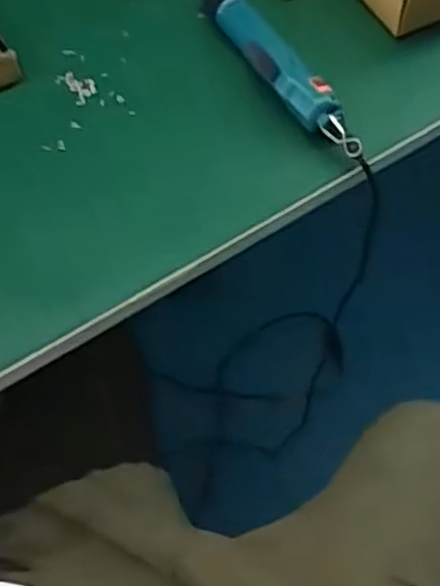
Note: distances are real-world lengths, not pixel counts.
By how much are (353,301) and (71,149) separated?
610 mm

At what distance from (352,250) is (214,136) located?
0.470 m

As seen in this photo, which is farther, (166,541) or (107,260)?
(107,260)

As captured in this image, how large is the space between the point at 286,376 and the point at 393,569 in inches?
27.88

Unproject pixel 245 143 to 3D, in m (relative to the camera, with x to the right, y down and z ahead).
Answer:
(0.023, -0.128, 0.622)

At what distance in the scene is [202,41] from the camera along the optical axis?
65.4 centimetres

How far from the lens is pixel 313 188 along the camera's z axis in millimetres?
580

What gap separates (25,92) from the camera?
2.023 ft

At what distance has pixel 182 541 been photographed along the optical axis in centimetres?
56.8

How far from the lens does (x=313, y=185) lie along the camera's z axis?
586mm

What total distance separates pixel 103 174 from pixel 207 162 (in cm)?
9.2

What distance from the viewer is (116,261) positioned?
0.640m

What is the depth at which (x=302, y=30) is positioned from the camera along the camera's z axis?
685mm

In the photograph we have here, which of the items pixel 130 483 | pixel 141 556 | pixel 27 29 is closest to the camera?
pixel 141 556

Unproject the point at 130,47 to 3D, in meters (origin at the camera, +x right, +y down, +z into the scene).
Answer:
(-0.076, -0.210, 0.638)

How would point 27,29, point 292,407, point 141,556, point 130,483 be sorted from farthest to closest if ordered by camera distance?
1. point 292,407
2. point 27,29
3. point 130,483
4. point 141,556

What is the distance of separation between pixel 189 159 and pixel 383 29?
0.231m

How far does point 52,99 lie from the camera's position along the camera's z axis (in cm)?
62.6

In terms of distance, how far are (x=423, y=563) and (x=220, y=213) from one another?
34.6 centimetres

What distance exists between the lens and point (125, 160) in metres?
0.626

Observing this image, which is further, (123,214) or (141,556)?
(123,214)

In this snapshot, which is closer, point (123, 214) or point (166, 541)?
point (166, 541)

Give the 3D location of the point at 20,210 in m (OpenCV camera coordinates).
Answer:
(-0.173, -0.069, 0.627)
